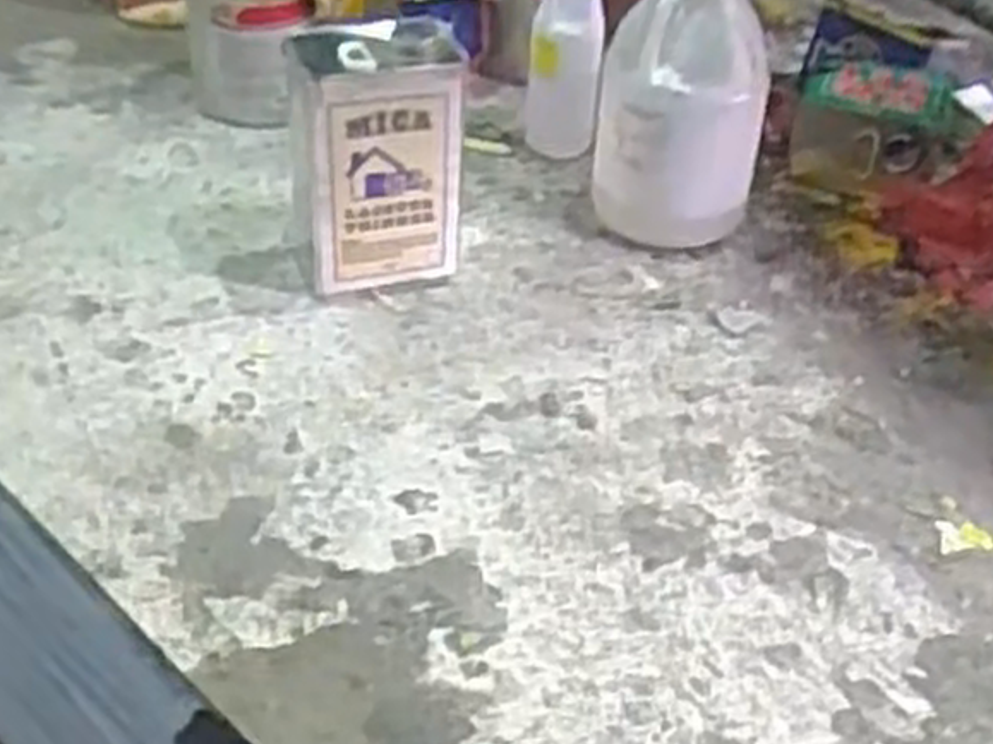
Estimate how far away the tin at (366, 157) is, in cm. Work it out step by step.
Endpoints: (375, 20), (386, 287)
Actual span ≈ 26.3 cm
Span in the image = √((386 - 375)² + (287 - 20)²) = 267 px
Focal length ≈ 1330 px
Distance = focal length × actual span / span in the image = 1330 × 26.3 / 267 = 131.0 cm
